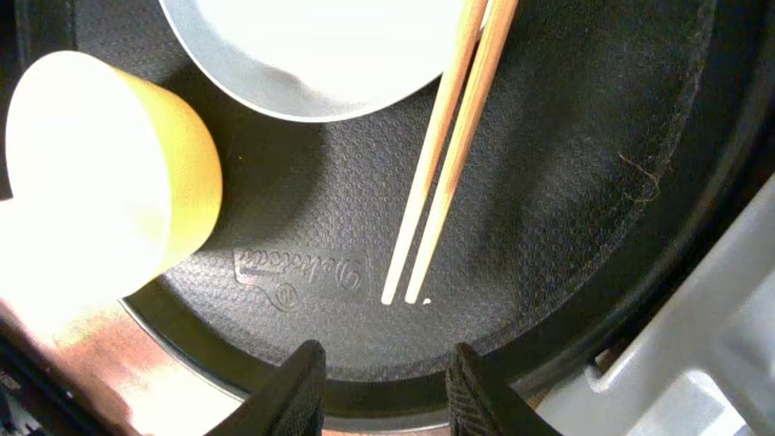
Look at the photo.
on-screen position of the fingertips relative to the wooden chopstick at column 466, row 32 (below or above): Below.
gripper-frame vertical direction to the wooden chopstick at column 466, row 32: Up.
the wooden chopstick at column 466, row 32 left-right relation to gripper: Right.
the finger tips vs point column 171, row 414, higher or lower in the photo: Higher.
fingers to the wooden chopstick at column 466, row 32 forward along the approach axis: 9 cm.
